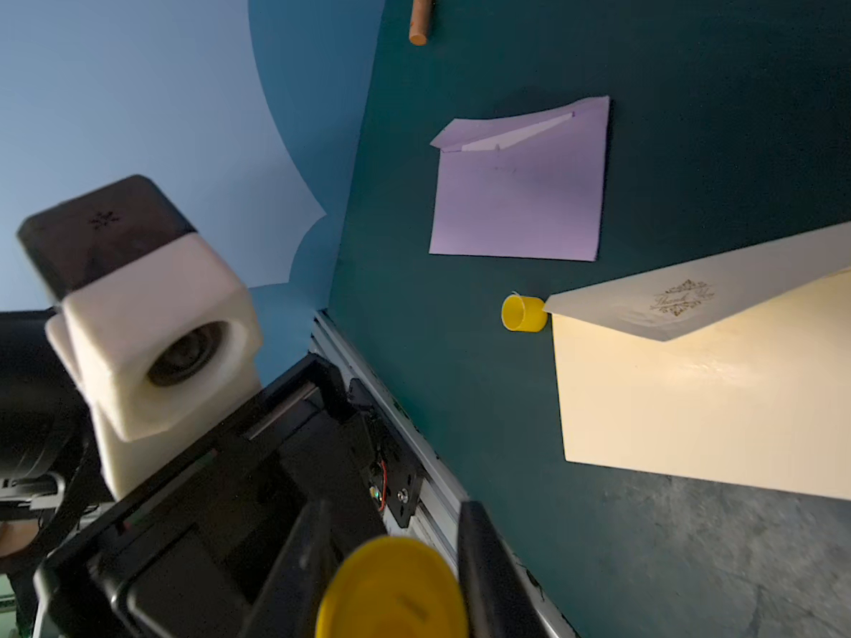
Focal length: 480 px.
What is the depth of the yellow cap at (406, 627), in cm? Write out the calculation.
True span ≈ 2.2 cm
Opposite edges: (317, 627), (467, 627)
Apparent span = 467 - 317 = 150 px
Distance from the camera = focal length * true span / apparent span = 480 * 2.2 / 150 = 7.0 cm
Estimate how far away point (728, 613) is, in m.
0.242
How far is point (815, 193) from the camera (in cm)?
23.0
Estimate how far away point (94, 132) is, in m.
0.637
